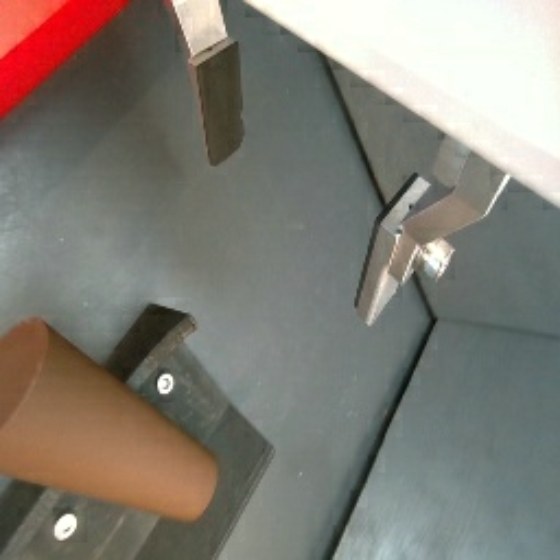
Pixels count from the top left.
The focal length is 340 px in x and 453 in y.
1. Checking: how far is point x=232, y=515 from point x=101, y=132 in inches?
The real-world distance between point x=232, y=515 and point x=101, y=132 is approximately 7.6in.
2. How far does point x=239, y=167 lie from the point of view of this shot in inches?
The camera is separated from point x=239, y=167 by 9.9in.
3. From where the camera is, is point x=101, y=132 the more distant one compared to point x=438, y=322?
no
